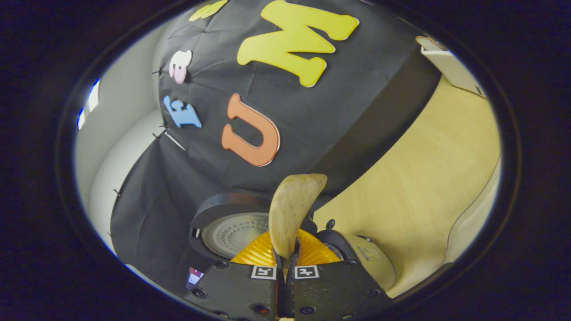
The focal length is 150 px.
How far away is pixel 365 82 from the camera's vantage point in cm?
29.8

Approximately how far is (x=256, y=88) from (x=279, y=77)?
101mm

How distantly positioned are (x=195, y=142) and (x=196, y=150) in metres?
0.068

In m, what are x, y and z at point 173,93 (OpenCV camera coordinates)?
(-0.652, -0.537, 0.550)

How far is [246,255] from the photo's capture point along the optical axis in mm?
87

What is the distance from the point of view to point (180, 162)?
0.896 m

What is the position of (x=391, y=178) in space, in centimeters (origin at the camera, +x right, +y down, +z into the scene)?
(33.4, 1.6, 36.2)

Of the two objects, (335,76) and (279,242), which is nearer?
(279,242)

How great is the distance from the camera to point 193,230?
165 mm

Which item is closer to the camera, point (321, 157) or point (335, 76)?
point (335, 76)

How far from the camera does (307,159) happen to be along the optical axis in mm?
593

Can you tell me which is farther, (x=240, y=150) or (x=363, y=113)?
(x=240, y=150)

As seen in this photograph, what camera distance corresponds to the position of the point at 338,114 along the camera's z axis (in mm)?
413

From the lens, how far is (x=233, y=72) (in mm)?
404

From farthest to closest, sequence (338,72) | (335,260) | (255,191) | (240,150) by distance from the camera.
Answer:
(255,191)
(240,150)
(338,72)
(335,260)

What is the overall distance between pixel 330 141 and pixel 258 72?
38.3 cm

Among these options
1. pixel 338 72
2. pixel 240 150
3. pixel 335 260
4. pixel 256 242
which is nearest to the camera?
pixel 335 260

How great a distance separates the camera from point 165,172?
0.833 meters

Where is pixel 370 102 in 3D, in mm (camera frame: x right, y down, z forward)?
(264, -244, 339)

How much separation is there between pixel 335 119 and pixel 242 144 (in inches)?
17.05

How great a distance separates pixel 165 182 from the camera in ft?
2.650

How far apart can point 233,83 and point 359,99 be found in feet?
1.505

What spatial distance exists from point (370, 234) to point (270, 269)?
0.391m
